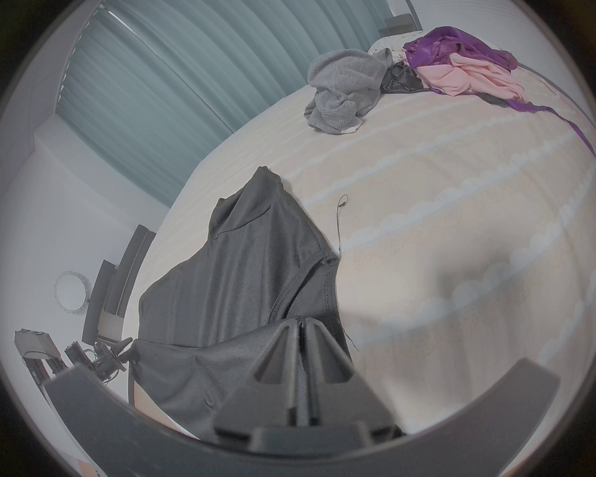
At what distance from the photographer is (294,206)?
7.38 inches

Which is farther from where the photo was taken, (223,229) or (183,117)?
(183,117)

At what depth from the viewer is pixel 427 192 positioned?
0.121 metres

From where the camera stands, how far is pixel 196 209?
449mm

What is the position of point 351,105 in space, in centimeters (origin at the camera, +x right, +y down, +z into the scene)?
(8.3, -20.5, 19.7)

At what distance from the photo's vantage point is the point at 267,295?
5.61 inches

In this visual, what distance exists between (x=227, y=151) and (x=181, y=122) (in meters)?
1.123

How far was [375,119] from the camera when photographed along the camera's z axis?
0.709ft

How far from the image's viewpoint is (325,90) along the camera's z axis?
0.218 meters

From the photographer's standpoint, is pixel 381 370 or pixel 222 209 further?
pixel 222 209

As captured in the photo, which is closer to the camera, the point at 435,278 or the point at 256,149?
the point at 435,278

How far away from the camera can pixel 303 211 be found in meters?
0.187

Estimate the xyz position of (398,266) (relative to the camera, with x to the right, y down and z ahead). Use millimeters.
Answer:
(77, 21, 111)

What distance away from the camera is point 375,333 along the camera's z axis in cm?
9.7

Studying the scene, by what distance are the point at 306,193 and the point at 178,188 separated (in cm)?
230.5

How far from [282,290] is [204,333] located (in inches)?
5.22

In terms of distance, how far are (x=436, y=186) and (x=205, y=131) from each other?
179.0cm

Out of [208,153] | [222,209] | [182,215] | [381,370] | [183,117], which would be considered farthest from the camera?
[208,153]

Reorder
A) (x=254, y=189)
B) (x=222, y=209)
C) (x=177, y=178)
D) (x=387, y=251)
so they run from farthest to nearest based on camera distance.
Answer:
(x=177, y=178) > (x=222, y=209) > (x=254, y=189) > (x=387, y=251)

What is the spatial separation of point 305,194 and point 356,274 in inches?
4.89

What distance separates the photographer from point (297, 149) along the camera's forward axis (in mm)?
284

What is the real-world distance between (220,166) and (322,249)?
0.608 metres

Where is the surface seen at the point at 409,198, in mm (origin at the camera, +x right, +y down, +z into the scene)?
(104, -37, 129)
